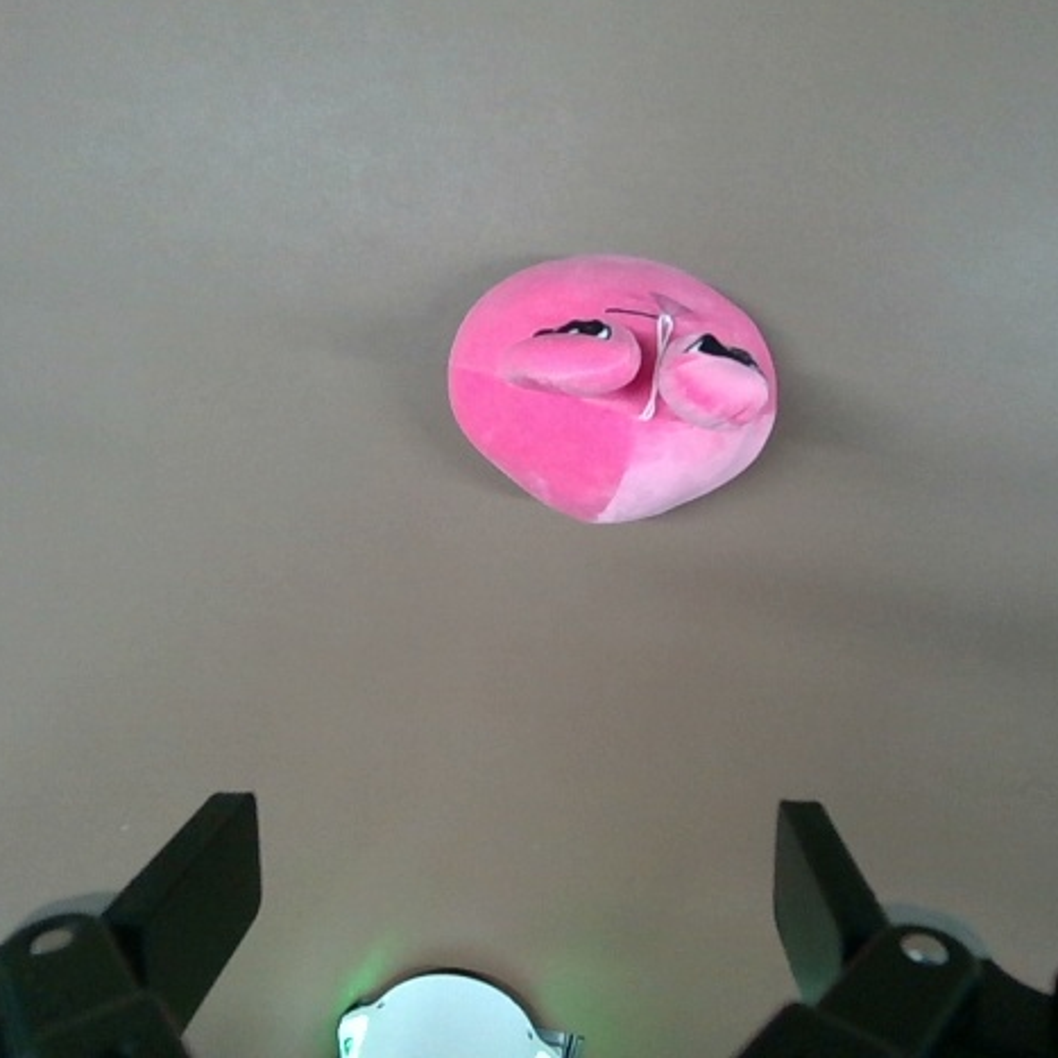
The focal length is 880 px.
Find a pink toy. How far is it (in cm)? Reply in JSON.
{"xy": [615, 384], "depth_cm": 39.7}
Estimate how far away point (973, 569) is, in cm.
58.9
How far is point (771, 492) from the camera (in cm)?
58.6
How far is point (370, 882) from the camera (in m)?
0.681
